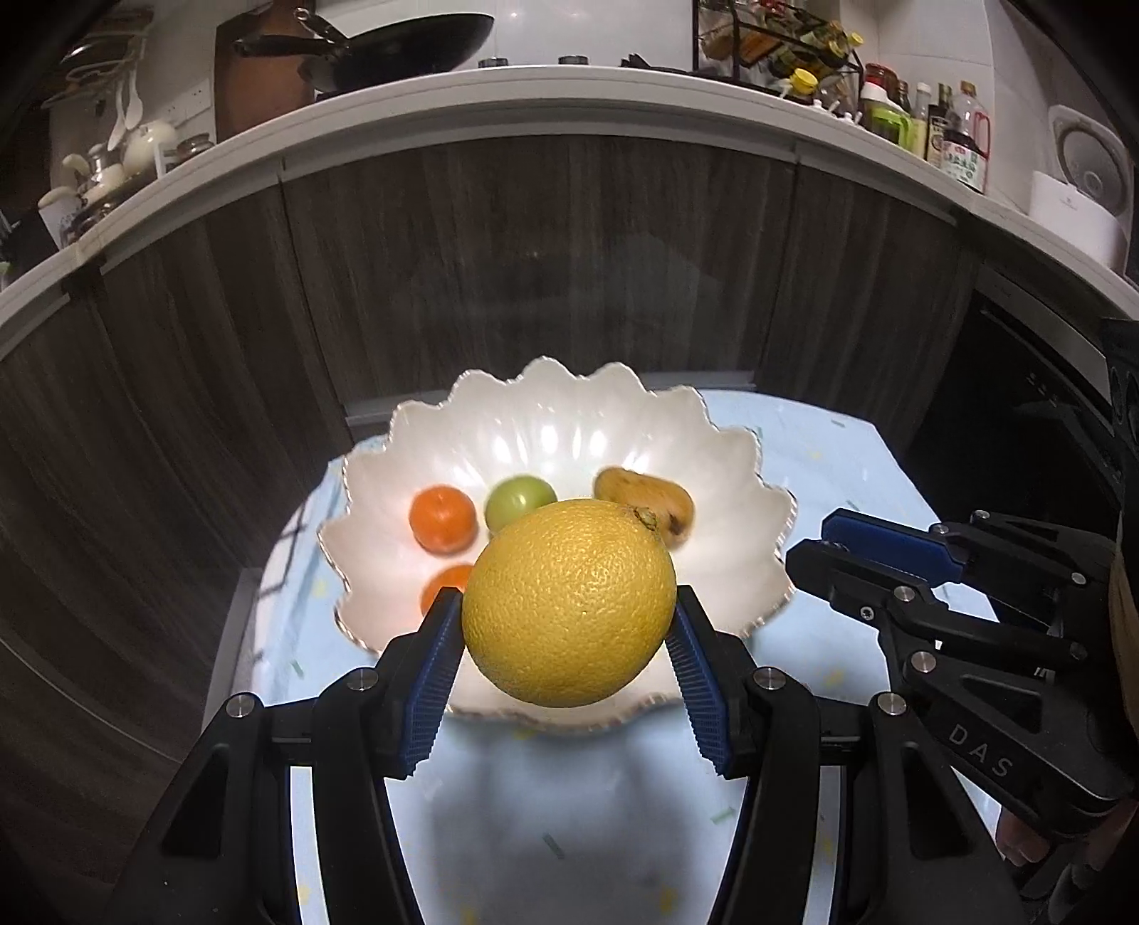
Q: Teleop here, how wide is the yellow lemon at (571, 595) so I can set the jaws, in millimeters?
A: roughly 51mm
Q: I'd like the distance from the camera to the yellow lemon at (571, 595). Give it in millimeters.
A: roughly 94mm
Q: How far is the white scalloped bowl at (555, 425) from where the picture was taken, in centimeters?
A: roughly 35.3cm
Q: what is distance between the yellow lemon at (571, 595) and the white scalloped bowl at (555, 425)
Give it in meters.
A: roughly 0.268m
